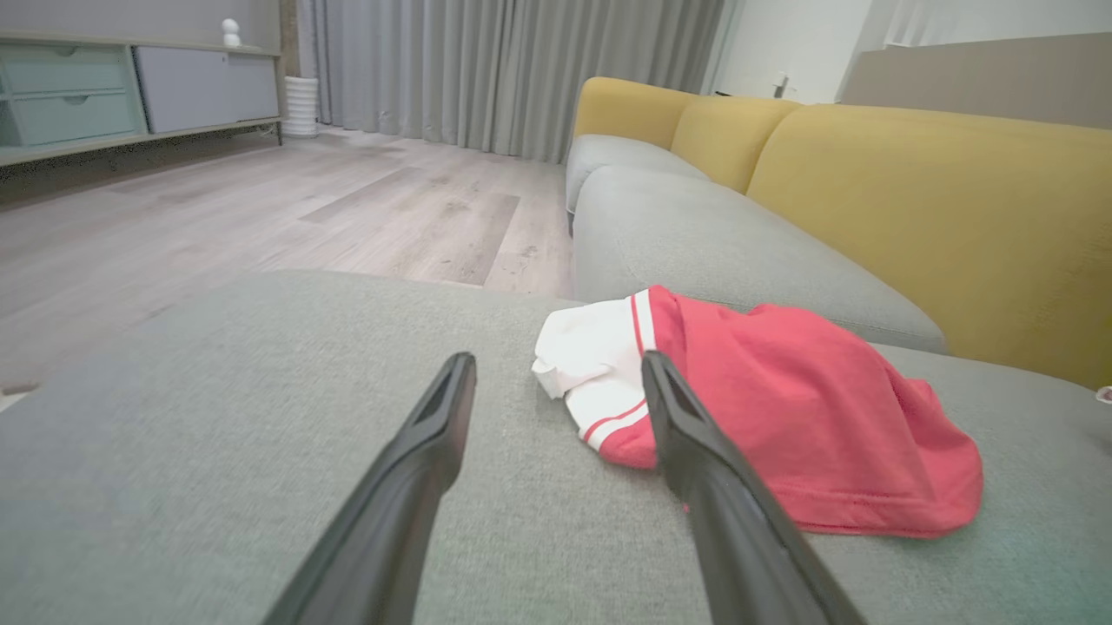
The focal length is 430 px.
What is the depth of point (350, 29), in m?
2.98
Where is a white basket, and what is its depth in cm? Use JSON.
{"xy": [299, 124], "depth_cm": 260.9}
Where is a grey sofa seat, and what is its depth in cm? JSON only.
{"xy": [673, 233], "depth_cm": 79.0}
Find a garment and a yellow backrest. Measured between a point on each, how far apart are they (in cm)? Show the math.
Garment: pixel (851, 444), depth ≈ 23.0 cm
Yellow backrest: pixel (959, 200), depth ≈ 73.0 cm
Difference in the image plane ≈ 63.5 cm
Depth difference = 73.0 − 23.0 = 50.0 cm
Distance = √(difference in the image plane² + depth difference²) = √(63.5² + 50.0²) = 80.8 cm
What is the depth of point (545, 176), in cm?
284.7
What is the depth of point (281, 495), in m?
0.20
